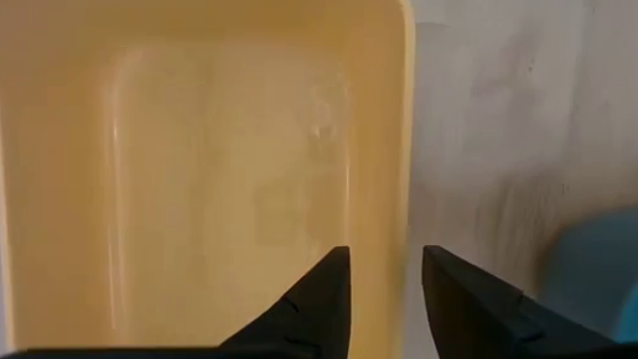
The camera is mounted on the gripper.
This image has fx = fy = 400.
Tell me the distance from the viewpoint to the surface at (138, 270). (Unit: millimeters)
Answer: 184 mm
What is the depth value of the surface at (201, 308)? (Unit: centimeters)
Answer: 18.4 cm
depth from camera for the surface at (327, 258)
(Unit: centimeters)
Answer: 9.8 cm
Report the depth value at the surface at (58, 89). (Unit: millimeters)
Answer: 163 mm
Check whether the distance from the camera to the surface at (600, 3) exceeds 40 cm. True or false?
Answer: false
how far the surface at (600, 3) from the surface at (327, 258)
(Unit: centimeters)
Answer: 17.5 cm
